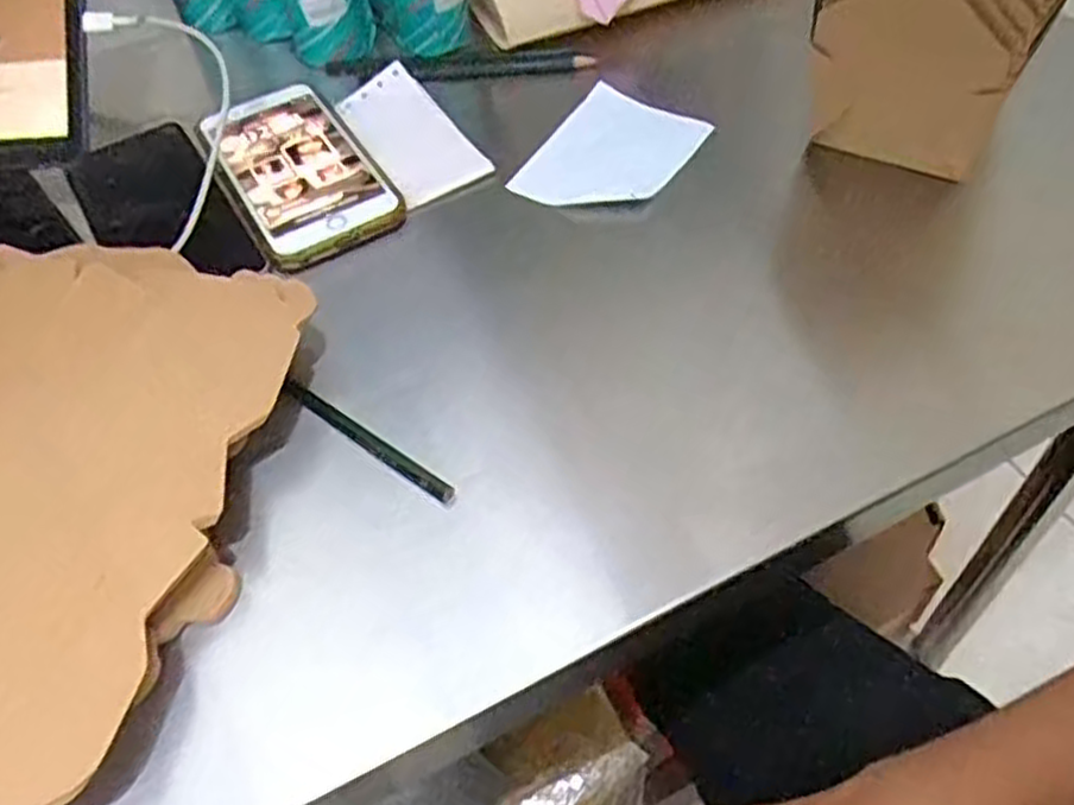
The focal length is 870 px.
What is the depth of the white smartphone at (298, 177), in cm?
52.8
